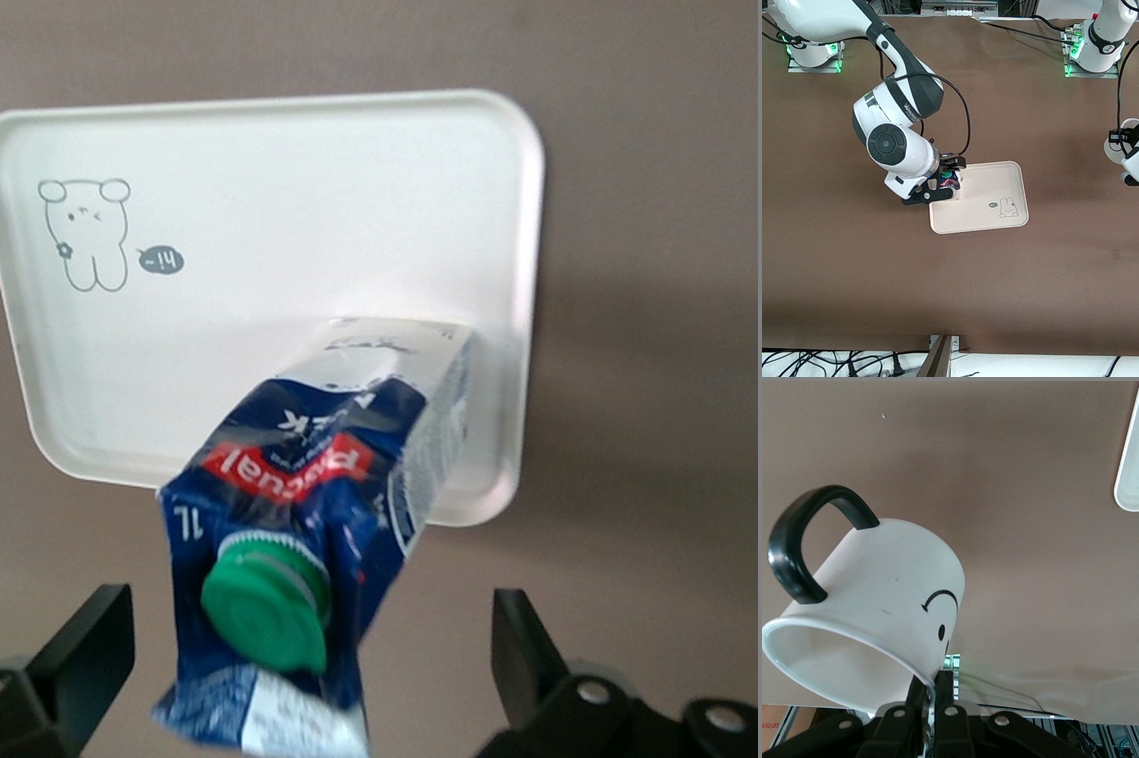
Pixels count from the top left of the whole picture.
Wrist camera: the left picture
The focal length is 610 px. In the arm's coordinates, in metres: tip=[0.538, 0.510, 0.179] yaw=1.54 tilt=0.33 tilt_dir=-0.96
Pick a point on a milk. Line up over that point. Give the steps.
Milk: at (325, 473)
Where the gripper would land: (318, 603)
Gap right in the image ≈ 0.000 m
Gap up in the image ≈ 0.034 m
Image right, in the arm's axes = (cos(yaw), sin(yaw)) = (cos(1.54), sin(1.54)) = (0.031, 1.000)
Image up, in the arm's axes = (-sin(yaw), cos(yaw)) = (-1.000, 0.031)
Move = gap right × image right + gap up × image up = 0.000 × (0.031, 1.000) + 0.034 × (-1.000, 0.031) = (-0.034, 0.001) m
Goal = tip + move = (0.538, 0.510) + (-0.034, 0.001) = (0.504, 0.511) m
Distance to move = √((-0.034)² + 0.001²) = 0.034 m
Lined up to begin with (within 0.02 m)? 0.034 ≥ 0.02, so no
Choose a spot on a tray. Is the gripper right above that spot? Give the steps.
Tray: at (261, 237)
Where the gripper would land: (318, 603)
Gap right in the image ≈ -0.088 m
Gap up in the image ≈ 0.081 m
Image right, in the arm's axes = (cos(yaw), sin(yaw)) = (cos(1.54), sin(1.54)) = (0.031, 1.000)
Image up, in the arm's axes = (-sin(yaw), cos(yaw)) = (-1.000, 0.031)
Move = gap right × image right + gap up × image up = -0.088 × (0.031, 1.000) + 0.081 × (-1.000, 0.031) = (-0.084, -0.085) m
Goal = tip + move = (0.538, 0.510) + (-0.084, -0.085) = (0.454, 0.425) m
Distance to move = √((-0.084)² + (-0.085)²) = 0.120 m
Lined up (within 0.02 m)? 0.120 ≥ 0.02, so no
